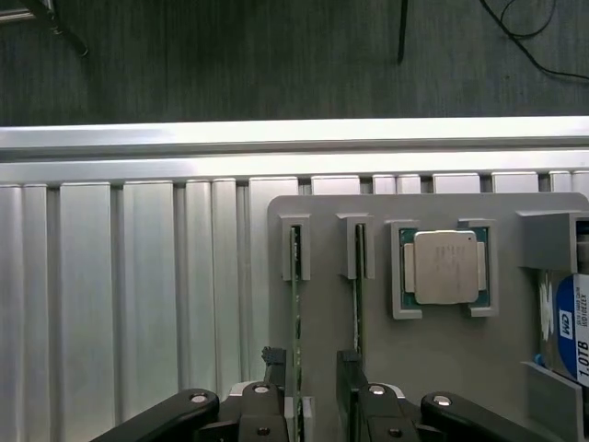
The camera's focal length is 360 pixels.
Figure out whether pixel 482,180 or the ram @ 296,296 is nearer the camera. The ram @ 296,296
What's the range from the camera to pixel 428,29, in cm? About 112 cm
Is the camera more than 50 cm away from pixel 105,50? Yes
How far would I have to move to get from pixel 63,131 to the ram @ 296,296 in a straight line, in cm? About 18 cm
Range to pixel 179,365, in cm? About 23 cm
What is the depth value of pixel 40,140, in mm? About 227 mm
